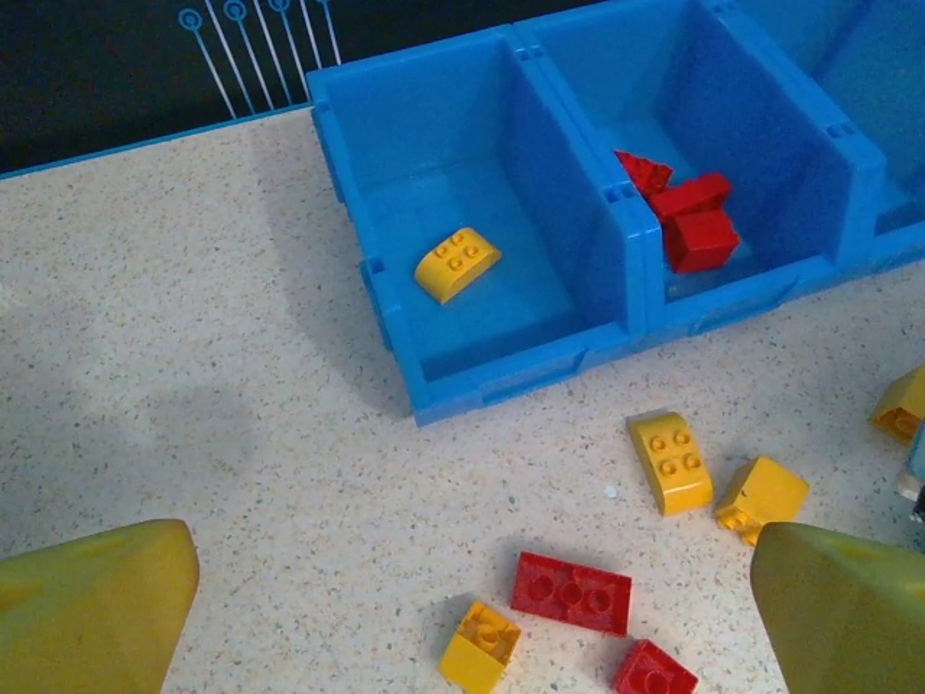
<question>Could you tell me whether the red brick would fit into a gap 1 centimeter wide?</question>
<answer>No.</answer>
<question>Check the length of the red brick.</question>
<answer>6.5 centimeters.</answer>
